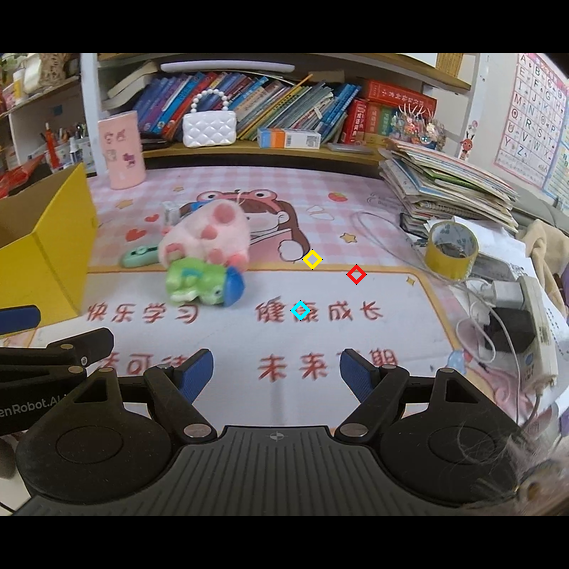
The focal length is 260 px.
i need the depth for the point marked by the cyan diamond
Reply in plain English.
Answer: It's about 0.276 m away.
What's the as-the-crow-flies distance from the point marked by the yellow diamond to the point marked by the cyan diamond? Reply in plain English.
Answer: 0.087 m
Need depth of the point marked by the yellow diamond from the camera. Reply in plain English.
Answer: 0.336 m.
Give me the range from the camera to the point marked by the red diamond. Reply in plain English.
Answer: Roughly 0.322 m from the viewpoint.
